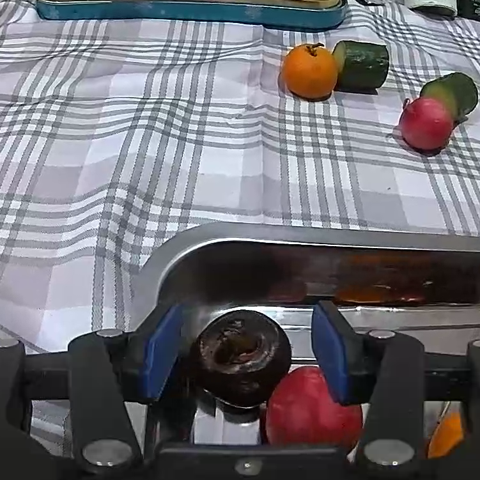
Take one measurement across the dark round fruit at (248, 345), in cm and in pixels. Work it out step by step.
Real size: about 4.2 cm
Edges: (213, 395), (269, 317)
Apparent size = sqrt((269 - 213)^2 + (395 - 317)^2) = 96 px
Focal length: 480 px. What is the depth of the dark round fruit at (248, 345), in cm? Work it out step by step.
Depth = focal length * real size / apparent size = 480 * 4.2 / 96 = 21.0 cm
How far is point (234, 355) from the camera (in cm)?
19.3
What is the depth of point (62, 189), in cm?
25.3
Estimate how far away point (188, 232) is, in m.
0.229
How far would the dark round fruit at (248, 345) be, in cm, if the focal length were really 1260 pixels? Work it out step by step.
Depth = focal length * real size / apparent size = 1260 * 4.2 / 96 = 55.1 cm
